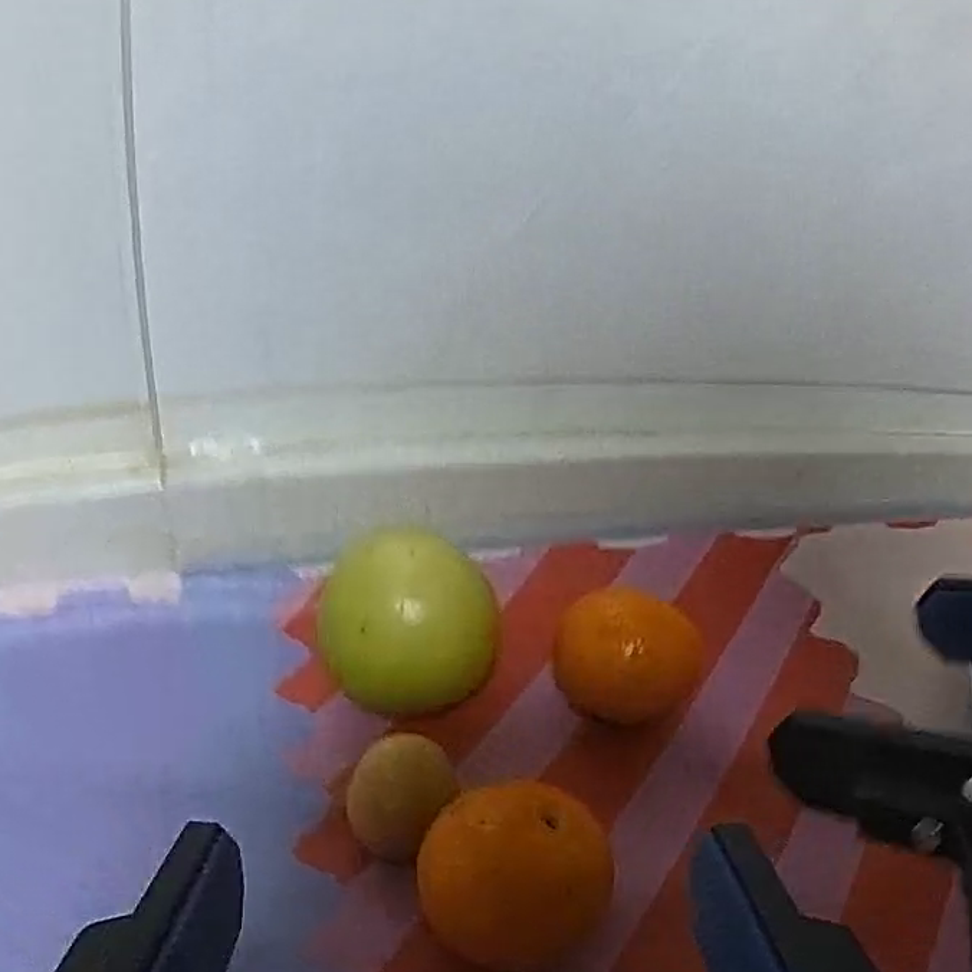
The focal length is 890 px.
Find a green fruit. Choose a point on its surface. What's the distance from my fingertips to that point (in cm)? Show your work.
Where the fingertips would meet: at (463, 842), depth ≈ 13.1 cm
Green fruit: at (406, 617), depth ≈ 21.8 cm
Forward = object depth − fingertip depth = 21.8 − 13.1 = 8.7 cm
Right of the fingertips ≈ -1.4 cm
Down from the fingertips ≈ -3.3 cm
Distance = √(forward² + right² + down²) = √(8.7² + (-1.4)² + (-3.3)²) = 9.4 cm
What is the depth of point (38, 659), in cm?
23.7
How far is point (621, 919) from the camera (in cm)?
19.3
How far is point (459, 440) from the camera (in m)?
0.269
